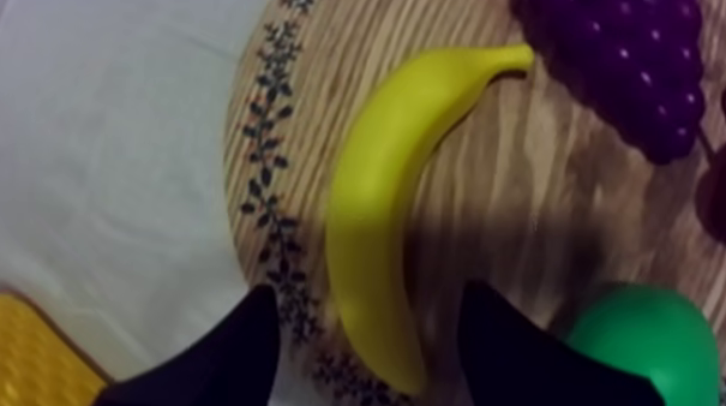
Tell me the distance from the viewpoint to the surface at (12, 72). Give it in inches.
11.7 inches.
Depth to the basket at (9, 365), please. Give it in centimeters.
19.7 centimeters.
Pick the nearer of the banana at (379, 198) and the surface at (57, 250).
The banana at (379, 198).
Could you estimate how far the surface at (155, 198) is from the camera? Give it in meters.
0.255 meters.
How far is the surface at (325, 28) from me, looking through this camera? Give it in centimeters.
21.9 centimeters.
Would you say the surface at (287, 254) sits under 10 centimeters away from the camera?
No.
